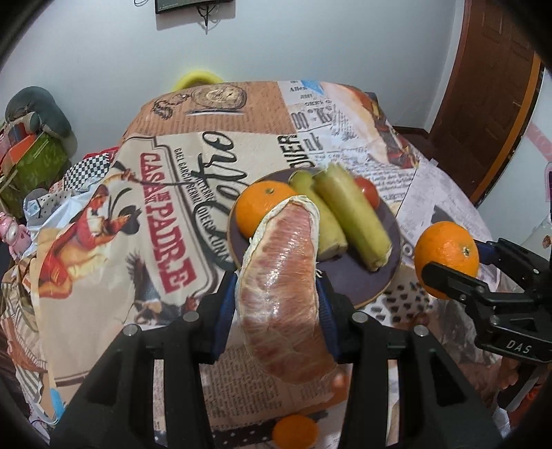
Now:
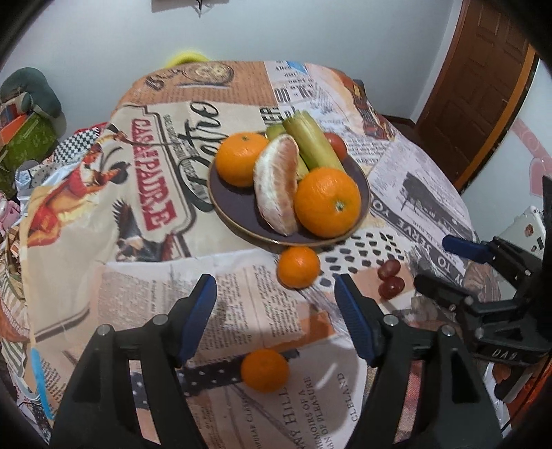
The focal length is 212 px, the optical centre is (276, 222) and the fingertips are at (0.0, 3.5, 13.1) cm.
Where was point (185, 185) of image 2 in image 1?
[202, 238]
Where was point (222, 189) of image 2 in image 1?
[244, 246]
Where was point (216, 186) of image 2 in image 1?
[238, 243]
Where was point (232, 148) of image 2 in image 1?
[255, 204]
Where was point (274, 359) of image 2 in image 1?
[303, 423]
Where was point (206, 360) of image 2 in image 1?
[238, 424]
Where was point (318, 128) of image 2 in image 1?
[349, 175]
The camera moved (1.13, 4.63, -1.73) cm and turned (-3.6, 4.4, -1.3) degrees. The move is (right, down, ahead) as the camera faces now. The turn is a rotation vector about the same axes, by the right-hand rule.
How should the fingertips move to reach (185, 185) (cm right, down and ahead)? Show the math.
Same point in image 1: (202, 238)
Lens distortion: too large to triangulate
Depth ~ 23.1 cm
Right of the camera ~ -10.7 cm
Down from the camera ~ -4.3 cm
Offset = (right, down, depth) - fingertips = (-10.7, -4.3, 23.1) - (0.0, 3.5, 13.1) = (-10.7, -7.8, 10.0) cm
Would the fingertips close on that exact spot? no
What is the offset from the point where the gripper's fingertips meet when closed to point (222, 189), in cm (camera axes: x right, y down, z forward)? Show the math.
Same point in image 1: (244, 246)
Lens distortion: small
With the camera's turn undone = (244, 246) rotated by (3.6, -4.4, 1.3) degrees = (227, 232)
Shift in y = 232 - 189 = 43 px
Pixels from centre = 232 - 222 = 10 px
Depth = (focal length * move down - pixels from centre * move ahead) / shift = (212 * 4.63 - 10 * (-1.73)) / 43 = (981.56 - (-17.3)) / 43 = 998.86 / 43 = 23.2 cm
Right of the camera ~ -6.2 cm
Down from the camera ~ -3.7 cm
Offset = (right, down, depth) - fingertips = (-6.2, -3.7, 23.2) - (0.0, 3.5, 13.1) = (-6.2, -7.2, 10.1) cm
Would the fingertips close on that exact spot? no
